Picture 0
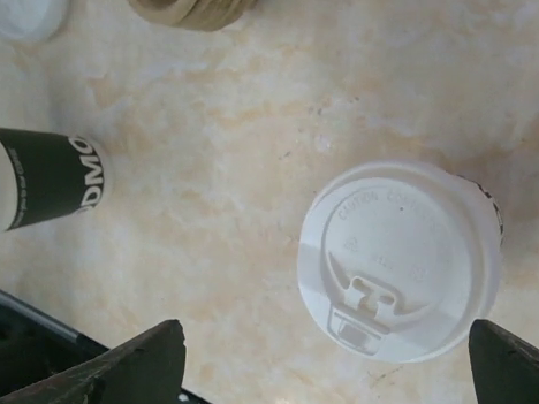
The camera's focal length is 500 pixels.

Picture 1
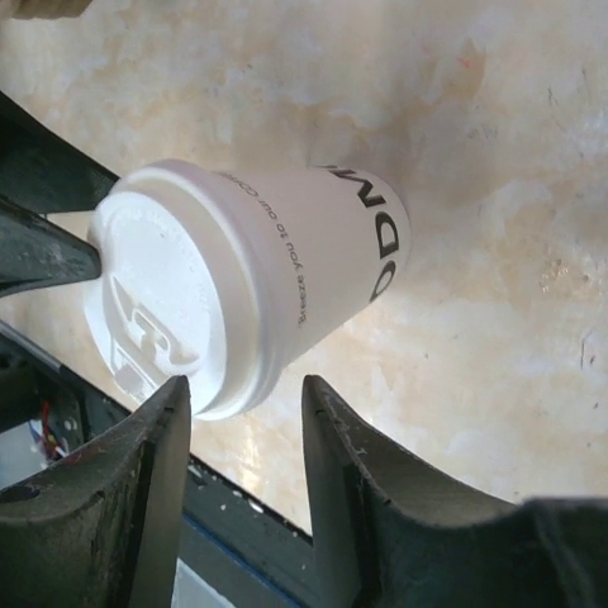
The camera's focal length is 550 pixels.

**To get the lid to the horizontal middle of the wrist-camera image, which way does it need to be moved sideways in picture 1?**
right

